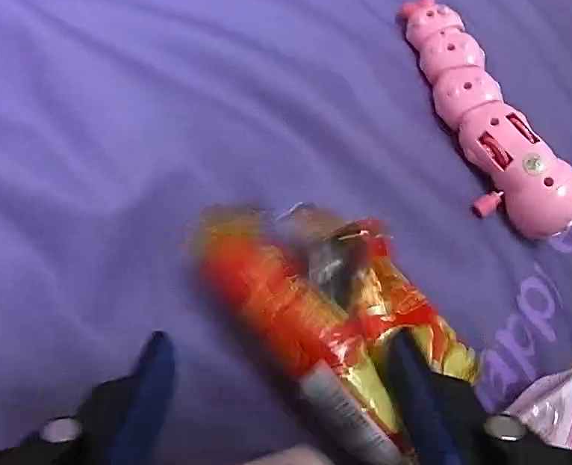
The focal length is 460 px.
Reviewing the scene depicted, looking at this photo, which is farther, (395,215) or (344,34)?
(344,34)

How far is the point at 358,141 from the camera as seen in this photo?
0.585 ft

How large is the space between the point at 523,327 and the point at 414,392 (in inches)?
4.00

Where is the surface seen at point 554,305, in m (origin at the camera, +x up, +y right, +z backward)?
(-0.032, 0.117, -0.173)

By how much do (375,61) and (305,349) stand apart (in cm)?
15.4

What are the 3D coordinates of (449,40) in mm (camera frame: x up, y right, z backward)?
(89, 76, -191)

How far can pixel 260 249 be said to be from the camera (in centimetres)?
11.3

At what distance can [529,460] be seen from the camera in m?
0.065

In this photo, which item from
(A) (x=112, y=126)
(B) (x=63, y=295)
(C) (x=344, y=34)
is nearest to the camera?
(B) (x=63, y=295)

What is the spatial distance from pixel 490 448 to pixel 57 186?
0.134 metres

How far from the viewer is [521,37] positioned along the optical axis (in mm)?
281

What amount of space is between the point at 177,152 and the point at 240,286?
0.201 feet

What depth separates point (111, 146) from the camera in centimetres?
14.1

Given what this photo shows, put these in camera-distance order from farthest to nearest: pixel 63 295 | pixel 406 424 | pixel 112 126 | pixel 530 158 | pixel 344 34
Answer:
1. pixel 344 34
2. pixel 530 158
3. pixel 112 126
4. pixel 63 295
5. pixel 406 424

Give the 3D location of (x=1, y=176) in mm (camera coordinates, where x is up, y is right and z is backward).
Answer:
(18, -90, -124)

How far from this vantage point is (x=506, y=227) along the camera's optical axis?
0.185 m

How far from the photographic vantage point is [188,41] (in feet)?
0.566

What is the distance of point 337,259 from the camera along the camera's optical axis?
0.370 ft

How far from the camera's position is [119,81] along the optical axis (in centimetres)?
15.3

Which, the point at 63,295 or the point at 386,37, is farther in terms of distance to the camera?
the point at 386,37

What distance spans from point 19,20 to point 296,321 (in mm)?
161

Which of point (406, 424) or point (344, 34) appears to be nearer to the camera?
point (406, 424)
